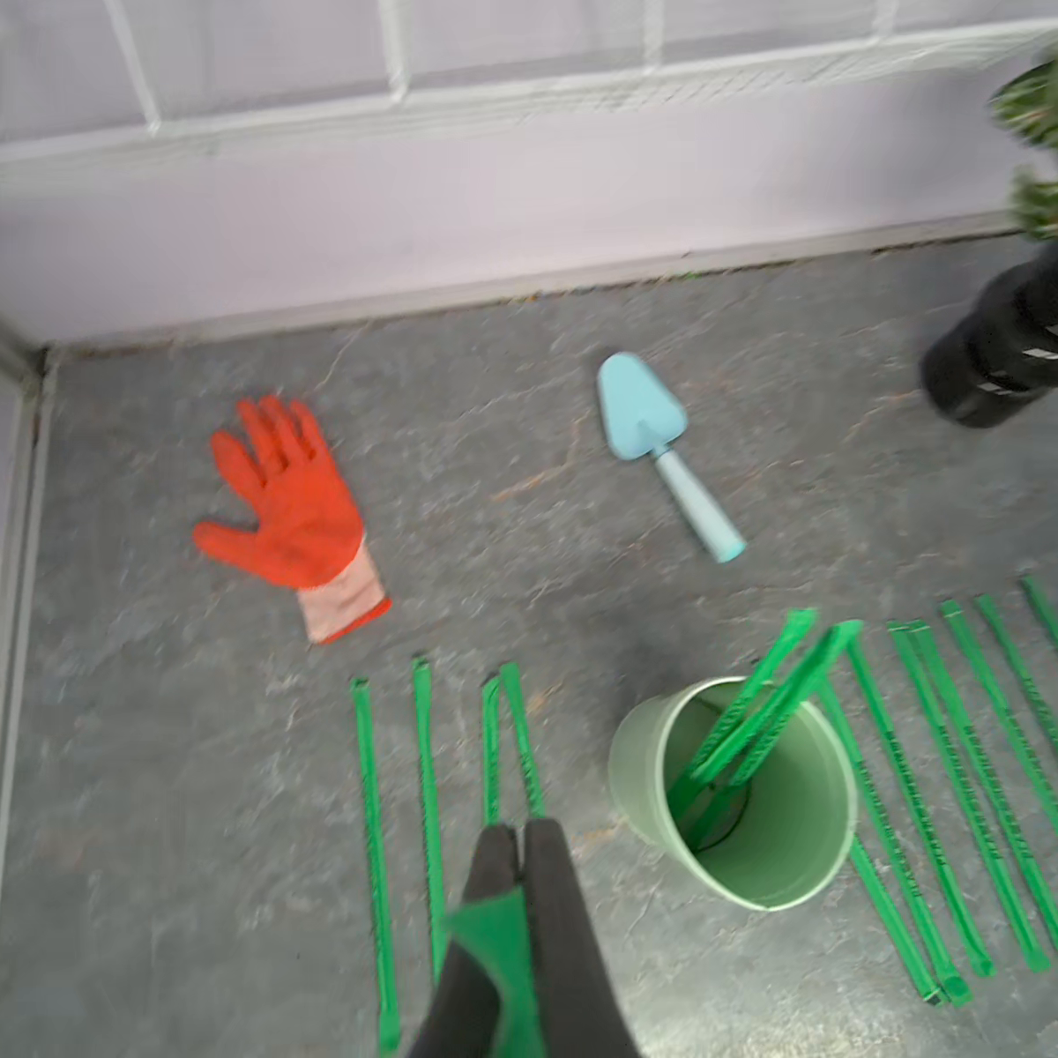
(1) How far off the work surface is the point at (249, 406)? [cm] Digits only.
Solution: 1.8
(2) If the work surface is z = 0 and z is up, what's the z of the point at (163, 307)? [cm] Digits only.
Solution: 2.1
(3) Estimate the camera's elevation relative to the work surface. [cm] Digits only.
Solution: 49.7
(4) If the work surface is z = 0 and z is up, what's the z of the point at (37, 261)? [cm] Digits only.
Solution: 8.7
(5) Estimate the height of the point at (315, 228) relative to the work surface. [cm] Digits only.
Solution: 8.4
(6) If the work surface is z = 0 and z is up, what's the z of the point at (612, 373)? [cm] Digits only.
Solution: 1.8
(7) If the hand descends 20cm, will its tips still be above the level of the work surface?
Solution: Yes.
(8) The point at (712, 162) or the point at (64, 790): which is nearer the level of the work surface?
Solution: point at (64, 790)
